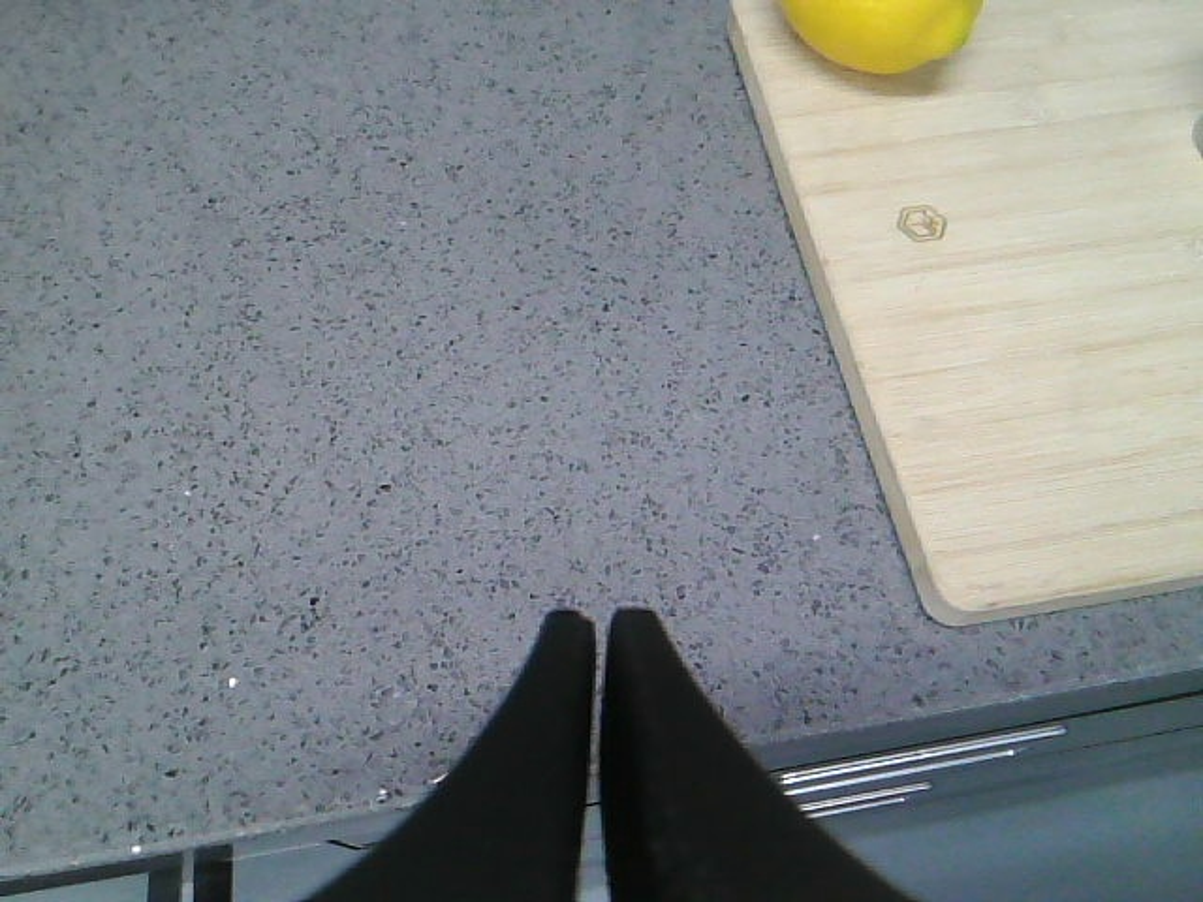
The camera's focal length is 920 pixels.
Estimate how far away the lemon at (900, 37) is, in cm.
33.1
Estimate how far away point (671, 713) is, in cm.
8.8
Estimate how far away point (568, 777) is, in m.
0.078
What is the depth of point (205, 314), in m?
0.344
